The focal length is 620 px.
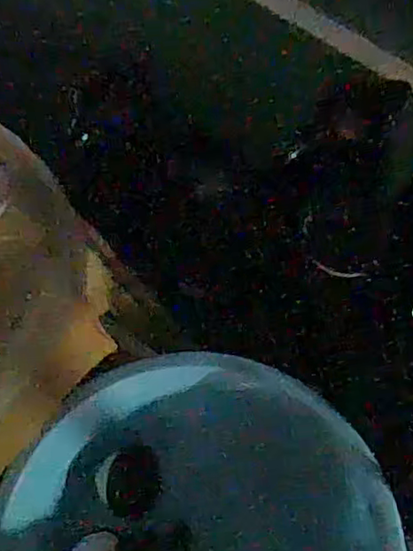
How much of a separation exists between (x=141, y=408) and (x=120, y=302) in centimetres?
11.5

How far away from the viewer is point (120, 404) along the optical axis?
650mm

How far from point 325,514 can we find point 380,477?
0.07 meters

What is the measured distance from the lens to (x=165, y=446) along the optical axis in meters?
0.64

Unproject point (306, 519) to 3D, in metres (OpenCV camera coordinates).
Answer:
(0.098, 0.241, 0.589)

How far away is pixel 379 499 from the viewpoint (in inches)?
21.95

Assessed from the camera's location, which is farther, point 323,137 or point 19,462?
point 323,137

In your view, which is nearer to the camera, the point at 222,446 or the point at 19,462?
the point at 19,462

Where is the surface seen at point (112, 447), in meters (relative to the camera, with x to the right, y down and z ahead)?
(-0.099, 0.182, 0.636)

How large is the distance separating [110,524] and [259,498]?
0.506 ft

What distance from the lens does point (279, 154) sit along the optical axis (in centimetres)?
66.0

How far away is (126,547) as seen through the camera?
602 millimetres

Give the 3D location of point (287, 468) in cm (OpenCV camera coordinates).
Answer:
(8.2, 19.6, 61.2)

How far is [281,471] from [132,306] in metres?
0.23

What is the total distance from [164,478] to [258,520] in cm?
10.6

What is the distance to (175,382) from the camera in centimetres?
65.7

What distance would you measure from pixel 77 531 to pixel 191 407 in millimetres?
170

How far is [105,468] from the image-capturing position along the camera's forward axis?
0.63m

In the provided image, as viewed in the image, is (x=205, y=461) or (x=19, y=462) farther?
(x=205, y=461)

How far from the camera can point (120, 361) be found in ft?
2.16

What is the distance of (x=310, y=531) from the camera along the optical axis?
583mm
